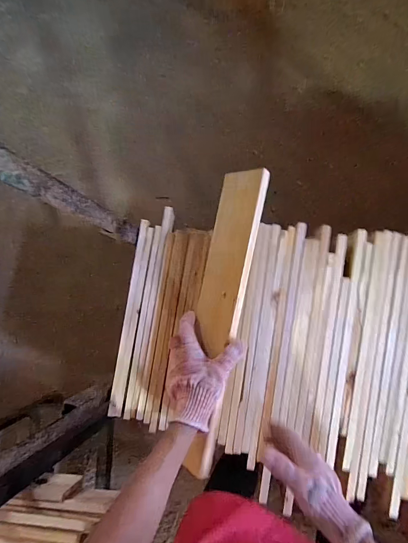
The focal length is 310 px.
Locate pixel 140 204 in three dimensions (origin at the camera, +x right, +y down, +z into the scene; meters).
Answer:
(-0.237, -0.251, 1.196)

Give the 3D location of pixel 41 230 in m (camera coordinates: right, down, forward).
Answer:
(-0.636, -0.158, 1.249)

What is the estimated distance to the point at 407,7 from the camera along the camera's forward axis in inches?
46.55

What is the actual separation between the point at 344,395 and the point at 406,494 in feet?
0.725

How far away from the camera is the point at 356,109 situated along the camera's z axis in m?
1.103

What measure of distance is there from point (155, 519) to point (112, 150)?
3.919ft

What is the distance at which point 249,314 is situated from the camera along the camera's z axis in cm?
64.9

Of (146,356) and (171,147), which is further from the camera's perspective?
(171,147)

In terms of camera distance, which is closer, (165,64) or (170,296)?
(170,296)

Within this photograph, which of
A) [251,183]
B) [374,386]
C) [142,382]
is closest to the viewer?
[251,183]

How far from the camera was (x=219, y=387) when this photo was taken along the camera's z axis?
0.442m

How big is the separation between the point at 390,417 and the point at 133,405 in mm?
569

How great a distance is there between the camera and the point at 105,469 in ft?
3.239

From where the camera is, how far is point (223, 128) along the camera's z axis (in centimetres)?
117.6

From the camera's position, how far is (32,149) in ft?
4.261

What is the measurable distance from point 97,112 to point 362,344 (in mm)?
1215

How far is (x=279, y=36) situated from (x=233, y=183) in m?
0.947

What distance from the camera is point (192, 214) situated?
1.192 m

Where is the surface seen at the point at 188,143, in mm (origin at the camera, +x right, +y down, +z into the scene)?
(-55, -476, 1191)

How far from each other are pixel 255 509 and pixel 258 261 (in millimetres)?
524

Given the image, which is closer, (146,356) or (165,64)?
(146,356)

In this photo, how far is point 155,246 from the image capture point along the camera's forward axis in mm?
771

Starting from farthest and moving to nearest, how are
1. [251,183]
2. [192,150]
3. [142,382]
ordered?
[192,150], [142,382], [251,183]
